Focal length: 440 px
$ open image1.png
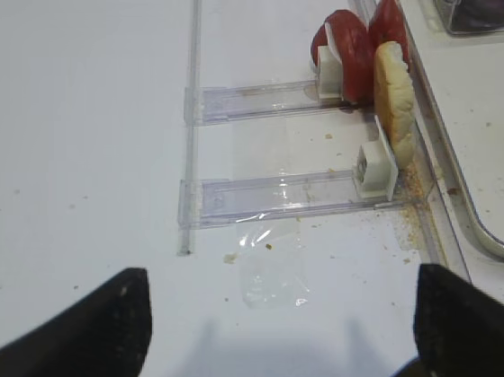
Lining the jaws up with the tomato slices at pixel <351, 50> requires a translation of 5.5 cm right and 5.0 cm up.
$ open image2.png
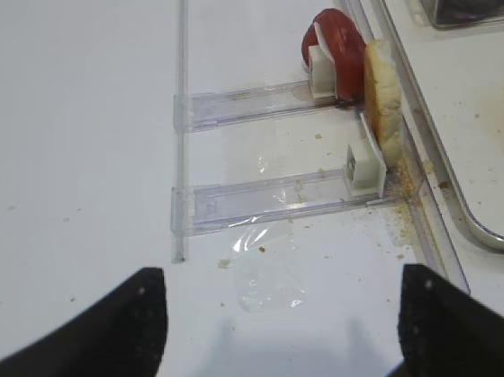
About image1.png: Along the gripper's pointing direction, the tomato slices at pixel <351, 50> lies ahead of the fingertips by 24.6 cm.
